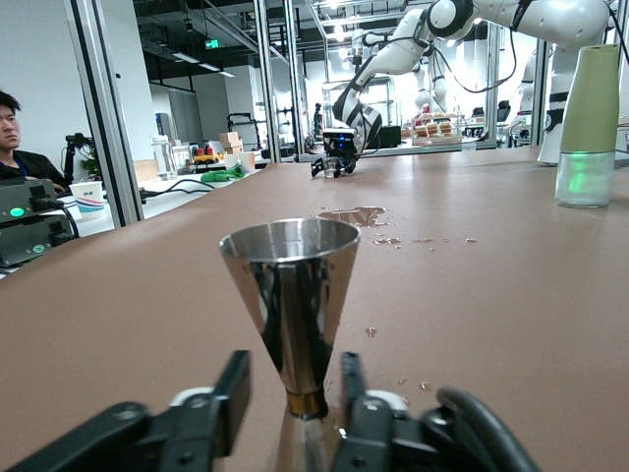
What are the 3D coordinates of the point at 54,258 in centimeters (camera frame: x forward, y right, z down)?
(56.6, -39.4, 2.7)

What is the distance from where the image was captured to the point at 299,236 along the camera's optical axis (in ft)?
0.48

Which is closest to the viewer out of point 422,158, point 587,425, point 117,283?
point 587,425

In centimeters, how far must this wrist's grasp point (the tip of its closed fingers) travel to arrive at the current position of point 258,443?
5.4

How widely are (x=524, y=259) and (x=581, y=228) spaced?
0.496 feet

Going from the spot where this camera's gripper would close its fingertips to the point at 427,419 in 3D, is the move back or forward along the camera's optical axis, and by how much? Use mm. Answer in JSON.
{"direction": "back", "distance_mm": 55}

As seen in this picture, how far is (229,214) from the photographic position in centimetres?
77.2

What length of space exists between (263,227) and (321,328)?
0.04 metres

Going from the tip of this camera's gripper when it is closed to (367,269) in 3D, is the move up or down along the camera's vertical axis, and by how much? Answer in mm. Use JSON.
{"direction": "up", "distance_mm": 30}

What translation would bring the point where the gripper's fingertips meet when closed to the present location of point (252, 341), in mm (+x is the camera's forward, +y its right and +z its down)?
(126, -40, 15)

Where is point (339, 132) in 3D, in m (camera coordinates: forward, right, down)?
(1.198, 0.069, -0.339)

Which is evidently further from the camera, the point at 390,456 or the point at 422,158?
the point at 422,158

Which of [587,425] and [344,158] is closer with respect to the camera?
[587,425]

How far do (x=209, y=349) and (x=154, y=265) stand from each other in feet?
0.83

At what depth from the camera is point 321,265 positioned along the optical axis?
0.368ft

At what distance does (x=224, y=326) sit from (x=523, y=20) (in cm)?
101.9

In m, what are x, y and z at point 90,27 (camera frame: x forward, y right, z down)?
(0.579, -0.347, -0.327)

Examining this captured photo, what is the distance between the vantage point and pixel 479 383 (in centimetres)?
22.4

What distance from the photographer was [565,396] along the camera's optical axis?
0.677ft

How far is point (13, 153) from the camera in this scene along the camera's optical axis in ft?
5.42

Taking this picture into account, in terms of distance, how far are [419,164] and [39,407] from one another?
1.30 metres

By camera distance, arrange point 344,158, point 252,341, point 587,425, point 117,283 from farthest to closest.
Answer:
1. point 344,158
2. point 117,283
3. point 252,341
4. point 587,425

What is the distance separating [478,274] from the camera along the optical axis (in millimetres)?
376

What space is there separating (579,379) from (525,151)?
1.42 metres

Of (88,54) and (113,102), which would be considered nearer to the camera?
(88,54)

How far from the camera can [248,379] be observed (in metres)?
0.16

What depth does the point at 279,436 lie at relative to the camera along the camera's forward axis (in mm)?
197
